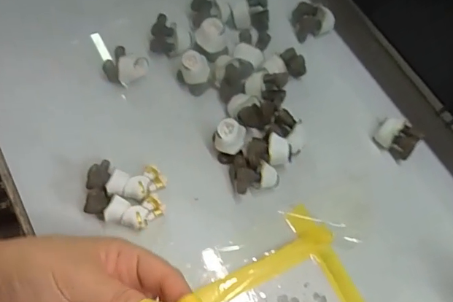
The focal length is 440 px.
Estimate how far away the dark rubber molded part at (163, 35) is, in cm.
32.4
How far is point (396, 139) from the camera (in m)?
0.295
